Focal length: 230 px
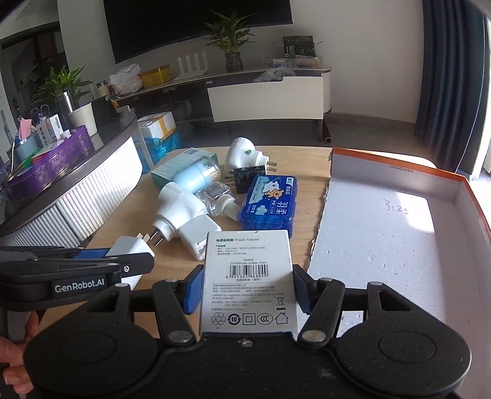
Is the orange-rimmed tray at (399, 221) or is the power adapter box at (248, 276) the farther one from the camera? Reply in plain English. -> Farther: the orange-rimmed tray
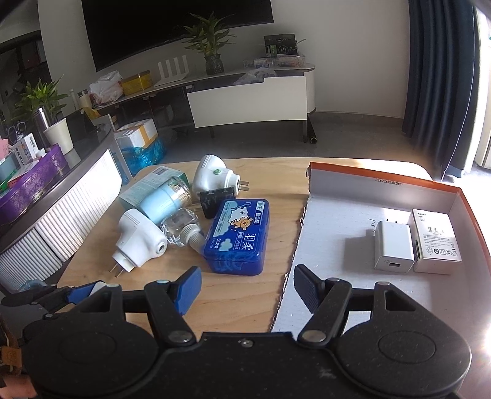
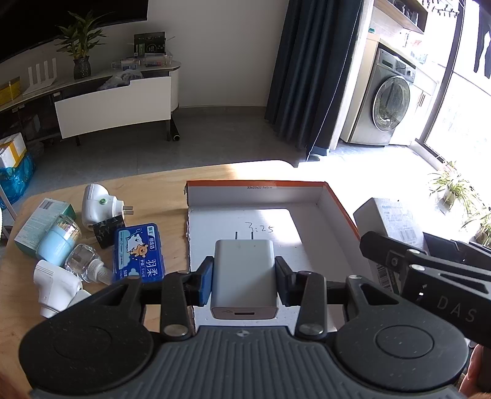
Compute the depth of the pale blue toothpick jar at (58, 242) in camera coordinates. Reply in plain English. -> Its depth is about 21.4 cm.
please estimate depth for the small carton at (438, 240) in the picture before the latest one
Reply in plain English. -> Close to 18.0 cm.
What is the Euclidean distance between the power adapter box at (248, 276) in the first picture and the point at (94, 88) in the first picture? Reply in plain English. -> They're about 194.9 cm apart.
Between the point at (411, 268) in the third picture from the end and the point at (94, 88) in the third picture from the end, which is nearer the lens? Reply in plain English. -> The point at (411, 268) in the third picture from the end sits closer.
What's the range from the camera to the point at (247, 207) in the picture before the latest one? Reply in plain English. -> The point at (247, 207) in the picture before the latest one sits about 25.6 cm away.
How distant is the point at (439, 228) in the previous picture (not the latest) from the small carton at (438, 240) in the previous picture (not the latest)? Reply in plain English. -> 2.0 cm or so.
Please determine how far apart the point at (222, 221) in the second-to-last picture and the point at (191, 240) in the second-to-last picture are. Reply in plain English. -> About 4.0 cm apart.
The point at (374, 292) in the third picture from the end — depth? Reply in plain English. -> The camera is 7.8 cm from the point at (374, 292) in the third picture from the end.
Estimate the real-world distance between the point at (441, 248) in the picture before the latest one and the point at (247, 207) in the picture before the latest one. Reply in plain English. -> 22.2 cm or so.
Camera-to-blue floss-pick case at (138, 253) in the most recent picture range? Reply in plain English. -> Its depth is about 23.5 cm.
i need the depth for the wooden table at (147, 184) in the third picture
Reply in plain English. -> It's about 36.7 cm away.
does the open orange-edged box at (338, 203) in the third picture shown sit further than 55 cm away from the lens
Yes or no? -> No.
